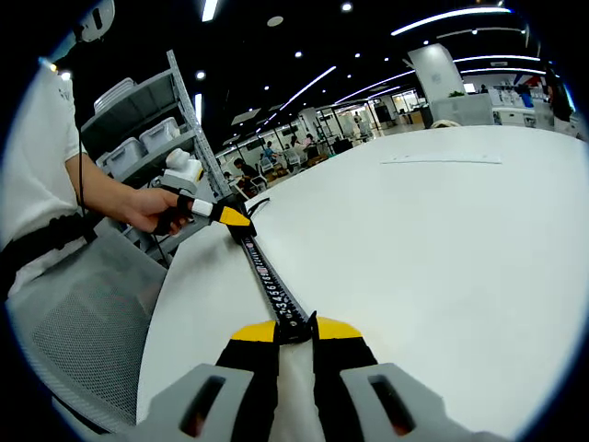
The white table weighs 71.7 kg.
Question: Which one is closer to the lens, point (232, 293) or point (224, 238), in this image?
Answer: point (232, 293)

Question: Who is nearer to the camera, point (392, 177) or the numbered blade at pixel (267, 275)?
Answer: numbered blade at pixel (267, 275)

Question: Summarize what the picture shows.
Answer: Two grippers with yellow-and-black fingers, one of them held by a person, are at either end of a black strip marked with numbers on a white table in an open office.

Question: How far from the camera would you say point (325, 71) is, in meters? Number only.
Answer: 3.720

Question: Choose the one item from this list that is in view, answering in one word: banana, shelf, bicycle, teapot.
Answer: Shelf

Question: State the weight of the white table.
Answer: 71.7 kg

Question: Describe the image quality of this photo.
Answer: It is a wide fisheye view with dark rounded corners and a soft, slightly blurry background.

